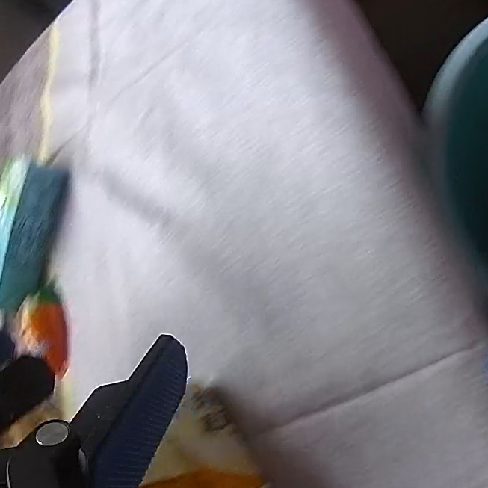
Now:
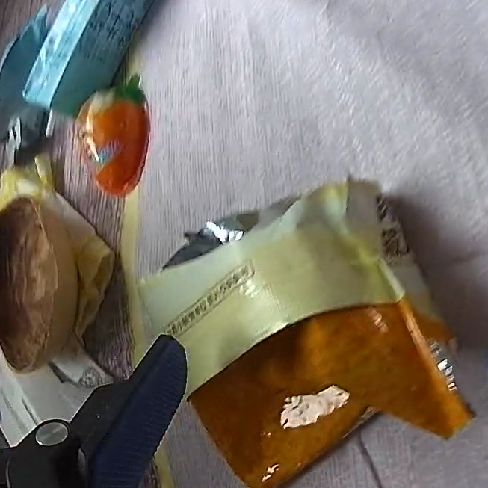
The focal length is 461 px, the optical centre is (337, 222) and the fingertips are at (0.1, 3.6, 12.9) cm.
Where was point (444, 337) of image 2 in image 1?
[253, 486]
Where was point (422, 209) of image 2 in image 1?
[232, 396]
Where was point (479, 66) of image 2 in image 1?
[263, 274]
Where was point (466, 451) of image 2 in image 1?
out of view
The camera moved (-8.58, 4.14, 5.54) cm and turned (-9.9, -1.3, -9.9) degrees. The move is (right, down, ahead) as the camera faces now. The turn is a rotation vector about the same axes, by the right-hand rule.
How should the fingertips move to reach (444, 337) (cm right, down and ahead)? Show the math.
Same point in image 1: (253, 486)
Lens distortion: too large to triangulate
Estimated depth ≈ 12.8 cm
Right of the camera ≈ 3.1 cm
Down from the camera ≈ 3.3 cm
Offset = (right, down, depth) - fingertips = (3.1, 3.3, 12.8) - (0.1, 3.6, 12.9) = (3.0, -0.3, -0.1) cm
Between the fingers? maybe
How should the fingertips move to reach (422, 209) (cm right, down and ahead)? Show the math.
Same point in image 1: (232, 396)
Lens distortion: large, but it mostly cancels out here
With the camera's turn undone = (232, 396) rotated by (9.9, 1.3, 9.9) degrees = (227, 291)
Parallax in x = 227 - 422 = -195 px
Pixels from centre = 227 - 337 = -110 px
Depth = (focal length × move right - pixels from centre × move ahead) / parallax = (461 × (-8.58) - (-110) × 5.54) / (-195) = (-3955.38 - (-609.4)) / (-195) = -3345.98 / (-195) = 17.2 cm
Right of the camera = (x - centre x) × depth / focal length = (422 - 337) × 17.2 / 461 = 3.2 cm
Down from the camera = (y - centre y) × depth / focal length = (209 - 222) × 17.2 / 461 = -0.5 cm
Offset = (right, down, depth) - fingertips = (3.2, -0.5, 17.2) - (0.1, 3.6, 12.9) = (3.1, -4.1, 4.3) cm
Between the fingers? no
